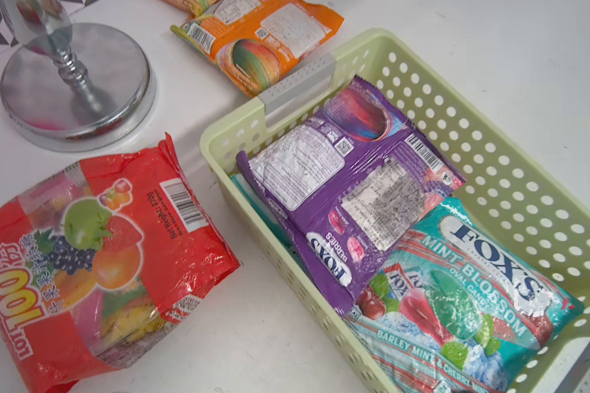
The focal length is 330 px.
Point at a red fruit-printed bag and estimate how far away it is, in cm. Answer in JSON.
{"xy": [102, 264], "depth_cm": 24.2}
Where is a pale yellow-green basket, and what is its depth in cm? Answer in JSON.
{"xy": [377, 50], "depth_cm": 32.3}
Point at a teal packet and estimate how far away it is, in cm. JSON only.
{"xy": [490, 301], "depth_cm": 25.0}
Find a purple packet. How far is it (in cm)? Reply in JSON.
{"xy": [350, 197], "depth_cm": 25.6}
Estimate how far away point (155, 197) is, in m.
0.26
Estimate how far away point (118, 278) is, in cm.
23.9
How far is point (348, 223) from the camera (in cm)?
25.0
